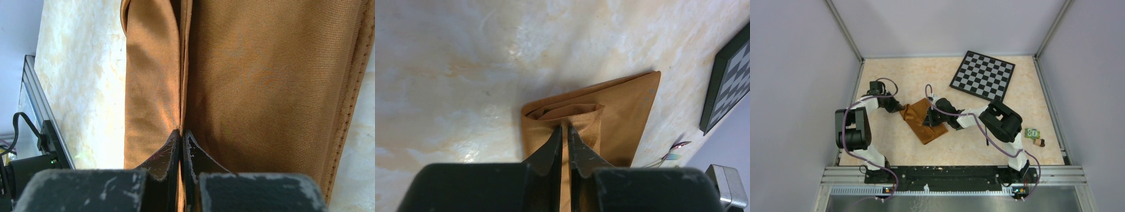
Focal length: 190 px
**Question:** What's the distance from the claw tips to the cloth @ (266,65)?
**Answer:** 7.7cm.

